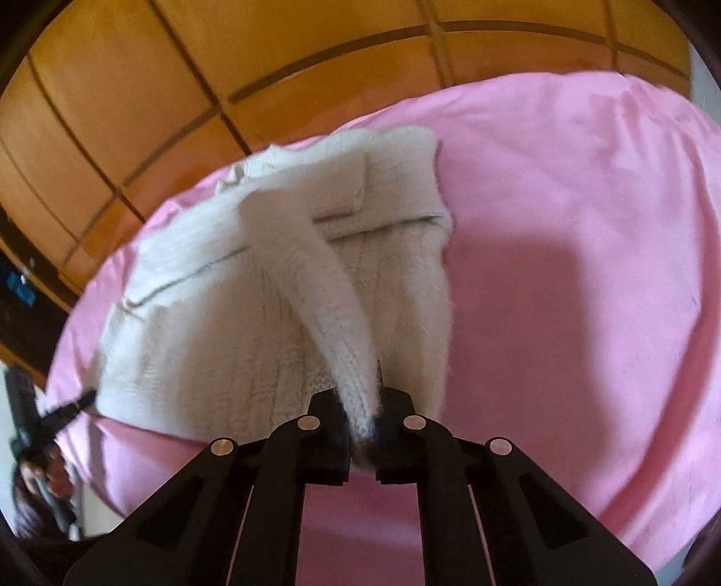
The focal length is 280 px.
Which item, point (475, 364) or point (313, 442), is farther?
point (475, 364)

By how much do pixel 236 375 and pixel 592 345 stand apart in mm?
253

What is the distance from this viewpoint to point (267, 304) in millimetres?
219

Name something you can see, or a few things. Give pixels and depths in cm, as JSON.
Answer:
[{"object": "pink sheet", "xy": [563, 271], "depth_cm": 16.1}, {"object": "sweater", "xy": [194, 325], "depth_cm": 24.3}]

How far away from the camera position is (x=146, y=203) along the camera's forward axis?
0.52 m

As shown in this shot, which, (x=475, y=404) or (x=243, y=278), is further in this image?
(x=243, y=278)

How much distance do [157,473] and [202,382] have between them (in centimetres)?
11.9

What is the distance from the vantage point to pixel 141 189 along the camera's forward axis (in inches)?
19.06

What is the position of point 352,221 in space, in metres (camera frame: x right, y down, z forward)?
(-0.007, -0.065, 0.224)

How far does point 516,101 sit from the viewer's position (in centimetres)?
27.4

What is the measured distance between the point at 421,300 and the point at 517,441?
0.10 m

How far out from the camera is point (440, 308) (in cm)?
16.6

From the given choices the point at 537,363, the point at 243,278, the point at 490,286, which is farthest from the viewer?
the point at 243,278

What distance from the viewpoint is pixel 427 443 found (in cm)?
7.1

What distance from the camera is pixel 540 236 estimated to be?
182mm

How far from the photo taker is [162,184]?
48.5 cm

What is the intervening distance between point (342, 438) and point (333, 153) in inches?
11.82

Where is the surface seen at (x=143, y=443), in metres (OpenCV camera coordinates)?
(-0.231, 0.153, 0.198)
